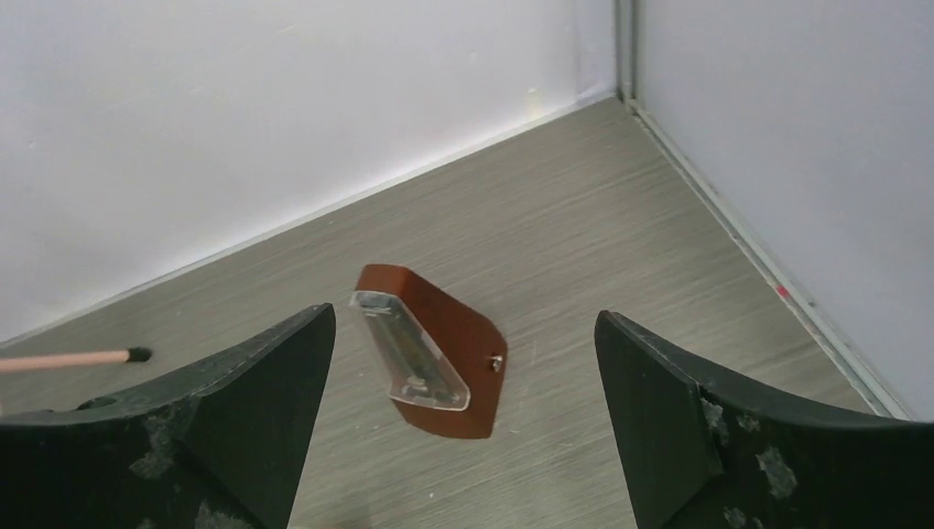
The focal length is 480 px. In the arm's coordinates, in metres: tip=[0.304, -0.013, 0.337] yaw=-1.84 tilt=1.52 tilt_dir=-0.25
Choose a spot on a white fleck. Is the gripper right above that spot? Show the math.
White fleck: at (780, 474)
Where the gripper would land: (577, 506)
Error right in the picture ≈ 0.059 m
Error up in the picture ≈ -0.061 m, ignoring height (the point only appears above the landing spot because of the viewpoint)
Picture right, in the arm's axes = (cos(yaw), sin(yaw)) = (cos(-1.84), sin(-1.84)) = (-0.266, -0.964)
Picture up, in the arm's axes = (-sin(yaw), cos(yaw)) = (0.964, -0.266)
Move = error right × picture right + error up × picture up = 0.059 × (-0.266, -0.964) + (-0.061) × (0.964, -0.266) = (-0.074, -0.041) m
Target = tip + move = (0.304, -0.013) + (-0.074, -0.041) = (0.230, -0.054) m
Distance to move = √((-0.074)² + (-0.041)²) = 0.085 m
Lined up (within 0.02 m)? 0.085 ≥ 0.02, so no
